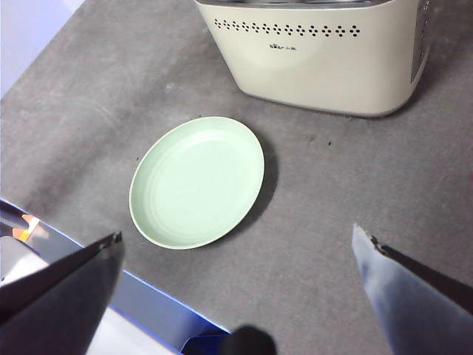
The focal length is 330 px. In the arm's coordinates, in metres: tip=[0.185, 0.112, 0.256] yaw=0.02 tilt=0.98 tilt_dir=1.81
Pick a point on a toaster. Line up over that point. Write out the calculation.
Toaster: pixel (349, 57)
Where the gripper would land: (315, 331)
Error right in the image ≈ 0.074 m
Error up in the image ≈ 0.232 m
Image right, in the arm's axes = (cos(yaw), sin(yaw)) = (cos(0.02), sin(0.02)) = (1.000, 0.020)
Image up, in the arm's axes = (-sin(yaw), cos(yaw)) = (-0.020, 1.000)
Move = error right × image right + error up × image up = 0.074 × (1.000, 0.020) + 0.232 × (-0.020, 1.000) = (0.069, 0.233) m
New position = tip + move = (0.185, 0.112) + (0.069, 0.233) = (0.254, 0.345) m
Length of the move = √(0.069² + 0.233²) = 0.243 m
Lined up already (within 0.02 m)? 0.243 ≥ 0.02, so no
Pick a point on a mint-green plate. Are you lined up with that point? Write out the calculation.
Mint-green plate: pixel (196, 183)
Where the gripper would land: (315, 331)
Error right in the image ≈ -0.141 m
Error up in the image ≈ 0.191 m
Image right, in the arm's axes = (cos(yaw), sin(yaw)) = (cos(0.02), sin(0.02)) = (1.000, 0.020)
Image up, in the arm's axes = (-sin(yaw), cos(yaw)) = (-0.020, 1.000)
Move = error right × image right + error up × image up = -0.141 × (1.000, 0.020) + 0.191 × (-0.020, 1.000) = (-0.145, 0.188) m
New position = tip + move = (0.185, 0.112) + (-0.145, 0.188) = (0.040, 0.300) m
Length of the move = √((-0.145)² + 0.188²) = 0.237 m
Lined up (within 0.02 m)? 0.237 ≥ 0.02, so no
